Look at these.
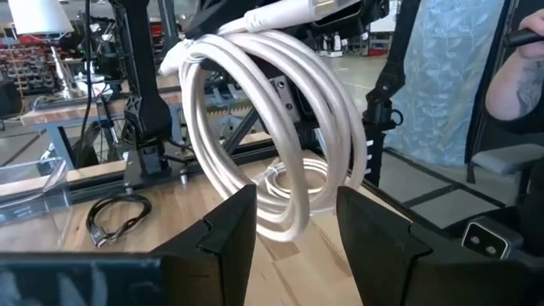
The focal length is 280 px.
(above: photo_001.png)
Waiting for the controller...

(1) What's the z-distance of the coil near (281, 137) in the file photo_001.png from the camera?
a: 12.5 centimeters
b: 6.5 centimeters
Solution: a: 12.5 centimeters
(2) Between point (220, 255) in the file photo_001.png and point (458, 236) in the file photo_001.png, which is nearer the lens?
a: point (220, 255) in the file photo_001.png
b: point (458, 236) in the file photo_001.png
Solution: a: point (220, 255) in the file photo_001.png
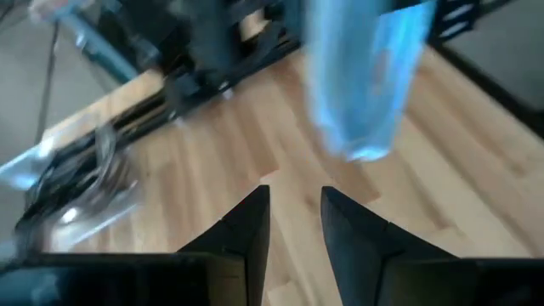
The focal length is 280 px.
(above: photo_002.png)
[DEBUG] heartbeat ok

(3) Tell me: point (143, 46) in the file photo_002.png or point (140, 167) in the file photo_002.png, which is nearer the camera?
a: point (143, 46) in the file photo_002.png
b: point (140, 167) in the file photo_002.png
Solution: a: point (143, 46) in the file photo_002.png
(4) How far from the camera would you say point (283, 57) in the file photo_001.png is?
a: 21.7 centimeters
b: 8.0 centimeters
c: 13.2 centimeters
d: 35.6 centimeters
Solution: c: 13.2 centimeters
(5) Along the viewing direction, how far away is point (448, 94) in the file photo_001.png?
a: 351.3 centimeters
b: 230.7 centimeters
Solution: b: 230.7 centimeters
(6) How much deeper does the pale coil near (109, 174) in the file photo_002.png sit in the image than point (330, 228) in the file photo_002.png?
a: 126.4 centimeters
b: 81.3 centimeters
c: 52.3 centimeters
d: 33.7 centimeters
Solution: d: 33.7 centimeters
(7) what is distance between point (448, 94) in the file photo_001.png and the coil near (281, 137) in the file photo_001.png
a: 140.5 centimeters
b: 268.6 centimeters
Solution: b: 268.6 centimeters
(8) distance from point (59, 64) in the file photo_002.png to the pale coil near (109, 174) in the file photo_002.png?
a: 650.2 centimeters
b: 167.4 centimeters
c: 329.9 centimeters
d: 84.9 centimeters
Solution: c: 329.9 centimeters
